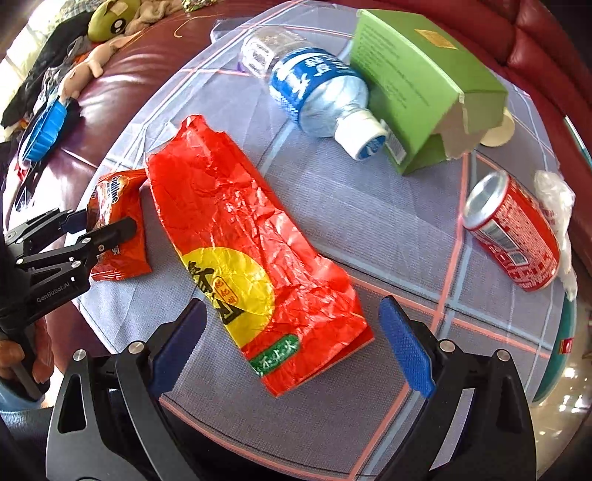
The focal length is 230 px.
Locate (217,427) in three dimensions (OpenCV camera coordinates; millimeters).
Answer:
(-58, 144, 121)

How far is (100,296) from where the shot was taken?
0.507 ft

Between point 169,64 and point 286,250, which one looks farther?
point 169,64

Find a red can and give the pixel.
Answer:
(514, 237)

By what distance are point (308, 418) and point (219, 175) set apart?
187 mm

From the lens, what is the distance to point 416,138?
0.121 m

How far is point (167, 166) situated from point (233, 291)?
0.349ft

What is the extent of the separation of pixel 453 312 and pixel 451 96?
0.474 feet

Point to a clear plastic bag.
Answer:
(554, 196)

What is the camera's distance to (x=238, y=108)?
19.3cm

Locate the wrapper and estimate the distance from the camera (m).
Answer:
(121, 255), 0.139 m

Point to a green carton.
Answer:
[418, 81]

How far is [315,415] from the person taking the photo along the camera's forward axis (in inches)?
4.82

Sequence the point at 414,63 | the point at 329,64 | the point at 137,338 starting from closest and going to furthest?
1. the point at 414,63
2. the point at 329,64
3. the point at 137,338

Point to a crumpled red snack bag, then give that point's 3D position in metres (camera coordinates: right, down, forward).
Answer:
(251, 251), at (-0.027, 0.009, 0.151)

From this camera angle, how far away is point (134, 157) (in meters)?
0.191

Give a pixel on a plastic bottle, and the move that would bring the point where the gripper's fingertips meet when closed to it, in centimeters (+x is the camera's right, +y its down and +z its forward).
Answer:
(314, 96), offset (1.3, -12.7, -0.4)

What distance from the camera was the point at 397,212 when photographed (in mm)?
155

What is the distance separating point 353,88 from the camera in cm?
12.4

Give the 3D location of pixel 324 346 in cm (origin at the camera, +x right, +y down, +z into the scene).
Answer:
(1.8, 6.2, 12.0)

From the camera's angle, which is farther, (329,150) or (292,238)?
(329,150)

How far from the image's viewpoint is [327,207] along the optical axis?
0.526 ft

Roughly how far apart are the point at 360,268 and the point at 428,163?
10.6 cm
